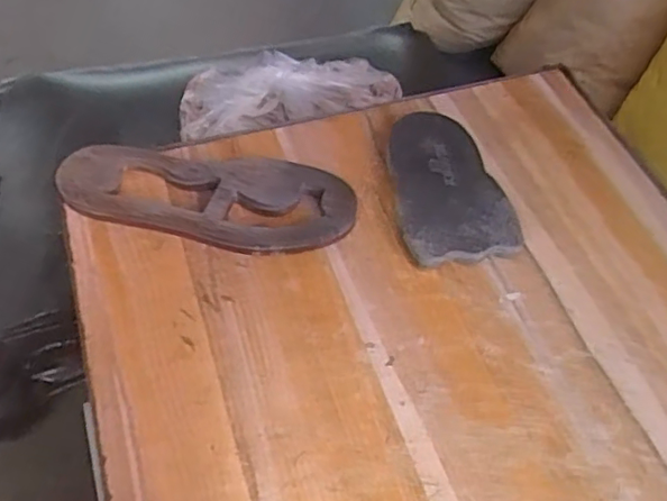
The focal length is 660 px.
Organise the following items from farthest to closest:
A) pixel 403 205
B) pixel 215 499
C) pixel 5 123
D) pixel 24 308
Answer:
pixel 5 123
pixel 24 308
pixel 403 205
pixel 215 499

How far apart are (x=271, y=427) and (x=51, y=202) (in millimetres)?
824

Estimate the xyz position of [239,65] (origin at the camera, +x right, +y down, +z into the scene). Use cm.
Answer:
(-18.6, -36.6, 130.3)

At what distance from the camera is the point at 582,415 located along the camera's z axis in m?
0.544

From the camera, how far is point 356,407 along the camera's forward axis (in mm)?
547

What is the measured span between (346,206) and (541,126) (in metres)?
0.255

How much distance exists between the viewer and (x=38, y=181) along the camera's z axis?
3.980ft

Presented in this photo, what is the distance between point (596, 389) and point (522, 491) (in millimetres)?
114

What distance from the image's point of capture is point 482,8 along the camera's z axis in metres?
1.739

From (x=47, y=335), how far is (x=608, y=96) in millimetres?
1252

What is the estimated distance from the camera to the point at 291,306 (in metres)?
0.596

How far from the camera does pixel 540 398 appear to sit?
551mm

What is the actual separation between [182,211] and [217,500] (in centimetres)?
26.6

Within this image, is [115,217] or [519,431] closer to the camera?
[519,431]

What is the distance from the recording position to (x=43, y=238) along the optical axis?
1.133 meters

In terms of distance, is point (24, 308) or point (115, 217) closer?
point (115, 217)

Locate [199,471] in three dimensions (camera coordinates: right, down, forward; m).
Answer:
(-0.104, 0.171, 0.510)

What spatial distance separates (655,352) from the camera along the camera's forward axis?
1.893 ft

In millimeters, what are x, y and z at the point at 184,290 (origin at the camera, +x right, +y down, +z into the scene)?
(-135, 36, 598)

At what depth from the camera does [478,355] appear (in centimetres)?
57.6

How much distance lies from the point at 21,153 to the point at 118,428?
2.958 ft

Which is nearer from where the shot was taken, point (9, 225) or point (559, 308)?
point (559, 308)

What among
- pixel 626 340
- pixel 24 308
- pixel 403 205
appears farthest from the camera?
pixel 24 308
